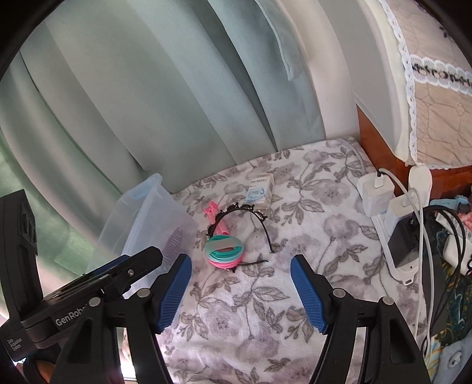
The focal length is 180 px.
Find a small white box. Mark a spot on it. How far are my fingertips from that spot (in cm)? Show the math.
Where the fingertips would meet: pixel (241, 257), depth: about 12.9 cm
Small white box: pixel (261, 187), depth: about 36.8 cm
Ahead = object depth - fingertip depth = 36.8 - 12.9 = 23.9 cm
Right of the fingertips: about 4.2 cm
Down from the fingertips: about -7.8 cm
Straight-line distance = sqrt(ahead^2 + right^2 + down^2) = sqrt(23.9^2 + 4.2^2 + (-7.8)^2) = 25.5 cm
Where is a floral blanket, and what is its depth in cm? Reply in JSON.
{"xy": [241, 327], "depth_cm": 23.7}
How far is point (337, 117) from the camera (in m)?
0.344
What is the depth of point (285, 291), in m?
0.244
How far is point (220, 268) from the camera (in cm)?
32.8
